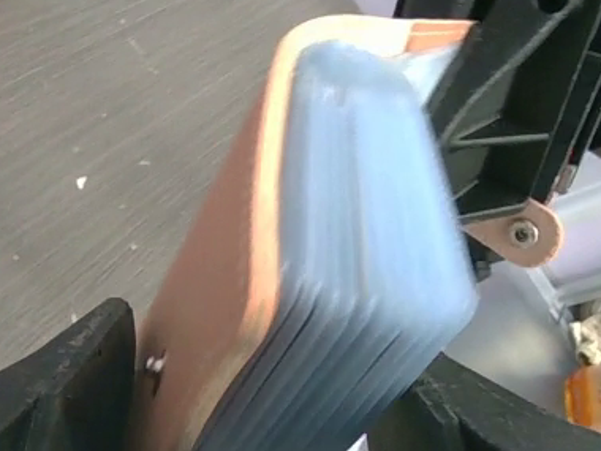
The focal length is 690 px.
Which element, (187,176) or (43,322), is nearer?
(43,322)

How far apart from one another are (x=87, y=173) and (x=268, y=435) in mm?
451

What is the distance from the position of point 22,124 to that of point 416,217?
45.8 centimetres

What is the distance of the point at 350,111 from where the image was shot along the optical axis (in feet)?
0.34

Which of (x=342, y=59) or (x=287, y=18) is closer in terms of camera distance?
(x=342, y=59)

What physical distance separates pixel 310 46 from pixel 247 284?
0.05 metres

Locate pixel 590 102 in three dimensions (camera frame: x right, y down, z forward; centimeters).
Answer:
(8.3, -3.5, 20.2)

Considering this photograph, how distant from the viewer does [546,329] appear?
93.3 centimetres

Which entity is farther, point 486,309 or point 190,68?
point 486,309

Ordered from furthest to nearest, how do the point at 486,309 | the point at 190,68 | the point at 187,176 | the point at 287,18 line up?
the point at 486,309, the point at 287,18, the point at 190,68, the point at 187,176

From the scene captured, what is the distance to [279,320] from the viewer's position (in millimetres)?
81

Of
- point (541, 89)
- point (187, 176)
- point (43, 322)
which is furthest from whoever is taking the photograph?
point (187, 176)

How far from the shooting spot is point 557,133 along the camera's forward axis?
0.678 feet

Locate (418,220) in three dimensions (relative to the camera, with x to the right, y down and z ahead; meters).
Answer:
(0.016, -0.001, 0.093)

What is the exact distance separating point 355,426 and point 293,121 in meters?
0.05

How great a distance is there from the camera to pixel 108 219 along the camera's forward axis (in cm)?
51.3

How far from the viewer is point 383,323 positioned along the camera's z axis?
0.278ft

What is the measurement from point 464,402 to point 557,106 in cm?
13.6

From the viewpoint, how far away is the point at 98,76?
553mm

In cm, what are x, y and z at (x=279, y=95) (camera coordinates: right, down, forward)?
(-0.3, -2.0, 10.4)

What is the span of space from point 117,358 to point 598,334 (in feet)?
3.13

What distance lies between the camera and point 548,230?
8.34 inches

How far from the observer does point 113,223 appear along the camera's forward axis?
1.688 feet
